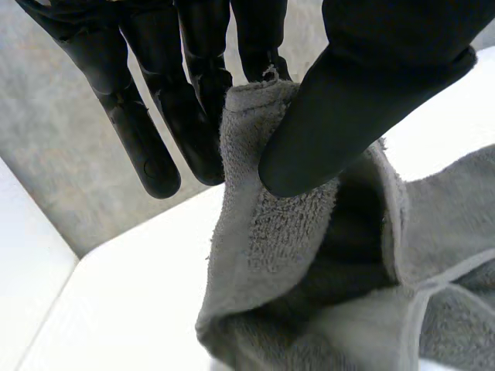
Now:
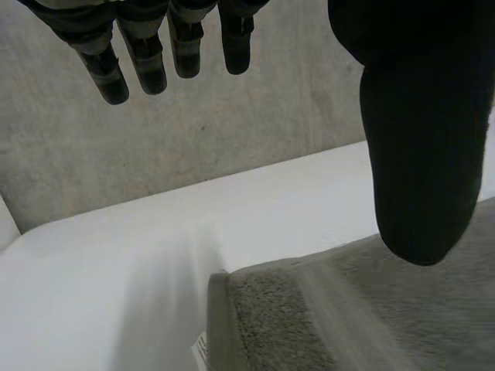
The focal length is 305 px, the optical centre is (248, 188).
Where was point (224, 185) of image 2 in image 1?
[217, 191]
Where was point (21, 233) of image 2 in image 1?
[79, 258]
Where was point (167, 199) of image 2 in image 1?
[177, 210]
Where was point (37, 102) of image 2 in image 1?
[69, 161]
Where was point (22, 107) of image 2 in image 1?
[59, 167]
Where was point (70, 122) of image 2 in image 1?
[95, 170]
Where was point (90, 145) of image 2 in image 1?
[113, 183]
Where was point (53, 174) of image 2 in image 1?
[91, 210]
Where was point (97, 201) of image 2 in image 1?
[126, 223]
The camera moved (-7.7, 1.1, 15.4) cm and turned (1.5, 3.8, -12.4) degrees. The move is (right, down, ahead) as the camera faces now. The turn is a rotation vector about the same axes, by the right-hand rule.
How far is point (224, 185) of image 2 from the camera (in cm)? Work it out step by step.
Same point in image 1: (217, 191)
Lens distortion: small
Without the rotation = (217, 191) rotated by (-1.5, -3.8, 12.4) degrees = (196, 190)
Parallax in x = 196 − 224 = -28 px
Pixels from centre = 196 − 248 = -52 px
Depth = (focal length × move right − pixels from centre × move ahead) / parallax = (305 × (-7.7) − (-52) × 15.4) / (-28) = (-2348.5 − (-800.8)) / (-28) = -1547.7 / (-28) = 55.3 cm
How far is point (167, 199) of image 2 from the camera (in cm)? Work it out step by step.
Same point in image 1: (177, 210)
Lens distortion: small
Without the rotation = (177, 210) rotated by (-1.5, -3.8, 12.4) degrees = (151, 200)
Parallax in x = 151 − 167 = -16 px
Pixels from centre = 151 − 248 = -97 px
Depth = (focal length × move right − pixels from centre × move ahead) / parallax = (305 × (-7.7) − (-97) × 15.4) / (-16) = (-2348.5 − (-1493.8)) / (-16) = -854.7 / (-16) = 53.4 cm
